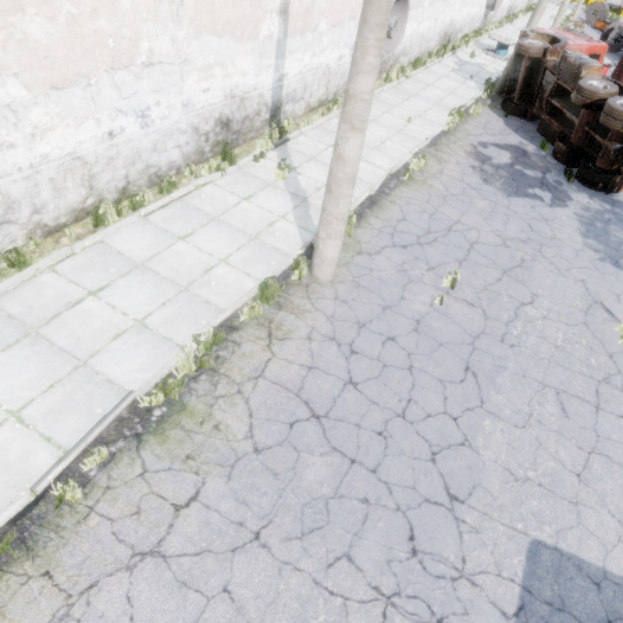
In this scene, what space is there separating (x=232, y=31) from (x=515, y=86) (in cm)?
1387

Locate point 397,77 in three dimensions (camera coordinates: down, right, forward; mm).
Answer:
(-10027, 3685, 17995)

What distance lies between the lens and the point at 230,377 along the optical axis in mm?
7045

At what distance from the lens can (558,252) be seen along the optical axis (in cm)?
1074

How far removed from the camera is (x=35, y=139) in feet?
24.6

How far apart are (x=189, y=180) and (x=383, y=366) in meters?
6.45

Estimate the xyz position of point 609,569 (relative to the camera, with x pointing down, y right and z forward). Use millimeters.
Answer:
(3379, 3942, 5698)

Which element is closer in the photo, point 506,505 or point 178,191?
point 506,505

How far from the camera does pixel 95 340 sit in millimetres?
7229

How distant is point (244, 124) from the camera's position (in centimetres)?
1176

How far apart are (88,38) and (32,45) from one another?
909 millimetres

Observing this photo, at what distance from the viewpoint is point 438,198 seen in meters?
11.7

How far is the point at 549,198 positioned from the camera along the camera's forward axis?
12764 millimetres

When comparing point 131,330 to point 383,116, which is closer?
point 131,330

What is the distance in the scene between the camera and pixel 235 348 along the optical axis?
7430 mm

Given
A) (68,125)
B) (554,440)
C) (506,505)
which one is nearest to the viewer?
(506,505)

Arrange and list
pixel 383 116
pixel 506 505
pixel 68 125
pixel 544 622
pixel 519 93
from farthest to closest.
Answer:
pixel 519 93
pixel 383 116
pixel 68 125
pixel 506 505
pixel 544 622

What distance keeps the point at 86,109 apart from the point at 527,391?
9.09 meters

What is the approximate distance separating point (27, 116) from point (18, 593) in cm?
638

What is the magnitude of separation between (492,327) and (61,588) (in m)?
7.44

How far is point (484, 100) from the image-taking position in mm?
18242

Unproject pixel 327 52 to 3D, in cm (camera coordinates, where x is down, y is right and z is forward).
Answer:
(-816, 54, 1343)

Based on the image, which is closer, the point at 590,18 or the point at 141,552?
the point at 141,552
